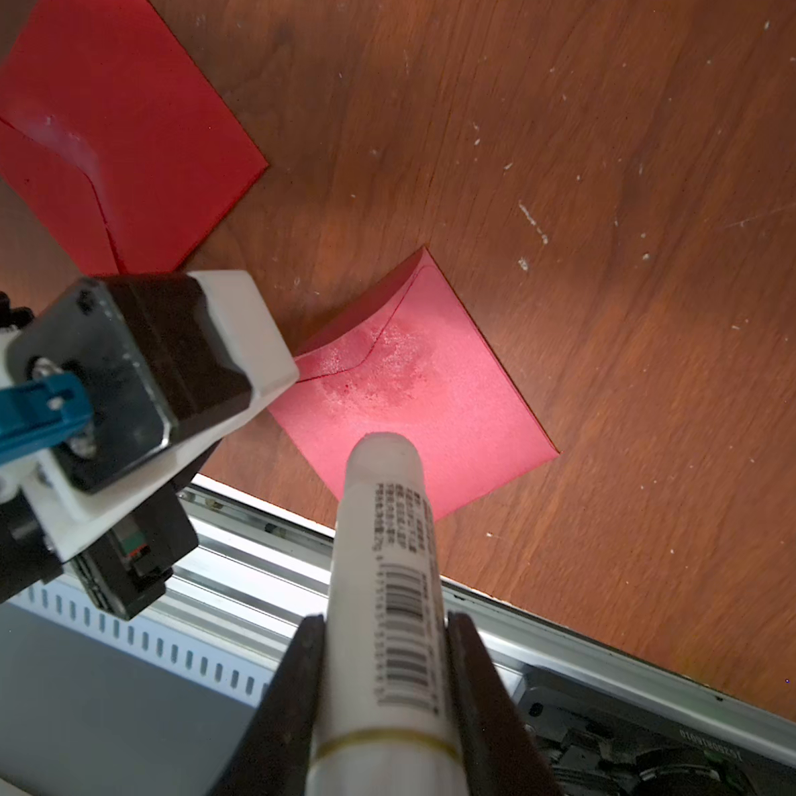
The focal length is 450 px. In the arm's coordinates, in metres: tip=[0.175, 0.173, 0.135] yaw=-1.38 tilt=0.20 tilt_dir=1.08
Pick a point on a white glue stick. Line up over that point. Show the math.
White glue stick: at (388, 750)
Going straight down, the gripper lands at: (435, 407)
Gap right in the image ≈ 0.003 m
Gap up in the image ≈ 0.012 m, ignoring height (the point only appears below the landing spot because of the viewpoint)
Image right, in the arm's axes = (cos(yaw), sin(yaw)) = (cos(-1.38), sin(-1.38)) = (0.190, -0.982)
Image up, in the arm's axes = (-sin(yaw), cos(yaw)) = (0.982, 0.190)
Move = gap right × image right + gap up × image up = 0.003 × (0.190, -0.982) + 0.012 × (0.982, 0.190) = (0.012, -0.001) m
New position = tip + move = (0.175, 0.173) + (0.012, -0.001) = (0.187, 0.172) m
Distance to move = √(0.012² + (-0.001)²) = 0.012 m
Lined up already (within 0.02 m)? 0.012 < 0.02, so yes
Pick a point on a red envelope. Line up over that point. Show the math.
Red envelope: at (402, 369)
Going straight down, the gripper lands at: (435, 407)
Gap right in the image ≈ -0.016 m
Gap up in the image ≈ 0.016 m
Image right, in the arm's axes = (cos(yaw), sin(yaw)) = (cos(-1.38), sin(-1.38)) = (0.190, -0.982)
Image up, in the arm's axes = (-sin(yaw), cos(yaw)) = (0.982, 0.190)
Move = gap right × image right + gap up × image up = -0.016 × (0.190, -0.982) + 0.016 × (0.982, 0.190) = (0.013, 0.019) m
New position = tip + move = (0.175, 0.173) + (0.013, 0.019) = (0.188, 0.192) m
Distance to move = √(0.013² + 0.019²) = 0.023 m
Lined up already (within 0.02 m)? 0.023 ≥ 0.02, so no
